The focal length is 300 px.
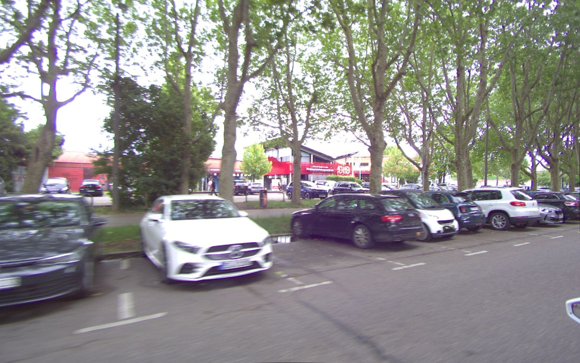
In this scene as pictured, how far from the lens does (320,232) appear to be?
934 cm

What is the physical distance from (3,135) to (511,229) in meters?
38.1

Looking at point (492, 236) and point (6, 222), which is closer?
point (6, 222)

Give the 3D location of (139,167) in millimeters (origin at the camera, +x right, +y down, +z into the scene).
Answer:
(-7581, -781, 14791)

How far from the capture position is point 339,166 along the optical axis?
51.4 meters

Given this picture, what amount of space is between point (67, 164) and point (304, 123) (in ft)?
97.6

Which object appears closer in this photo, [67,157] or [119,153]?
[119,153]

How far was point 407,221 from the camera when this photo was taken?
306 inches

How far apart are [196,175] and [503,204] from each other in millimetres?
14288

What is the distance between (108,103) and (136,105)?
5255mm

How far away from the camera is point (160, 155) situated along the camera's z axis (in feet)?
49.2

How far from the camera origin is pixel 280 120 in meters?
23.7

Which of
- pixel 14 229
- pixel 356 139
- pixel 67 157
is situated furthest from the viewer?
pixel 67 157

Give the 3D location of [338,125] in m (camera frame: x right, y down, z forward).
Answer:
(4.60, -5.56, 29.42)

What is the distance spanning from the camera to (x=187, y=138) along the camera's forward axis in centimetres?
1622

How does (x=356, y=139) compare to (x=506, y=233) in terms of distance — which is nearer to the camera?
(x=506, y=233)

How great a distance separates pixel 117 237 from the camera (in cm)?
861

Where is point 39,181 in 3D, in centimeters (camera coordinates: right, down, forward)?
(-1140, -11, 1339)

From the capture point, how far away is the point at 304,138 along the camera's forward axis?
79.3ft

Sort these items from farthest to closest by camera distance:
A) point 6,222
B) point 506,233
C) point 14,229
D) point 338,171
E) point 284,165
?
point 338,171 → point 284,165 → point 506,233 → point 6,222 → point 14,229

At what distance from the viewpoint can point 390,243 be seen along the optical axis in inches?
331

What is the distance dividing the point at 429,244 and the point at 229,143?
6.95m

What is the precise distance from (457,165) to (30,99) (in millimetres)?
25250
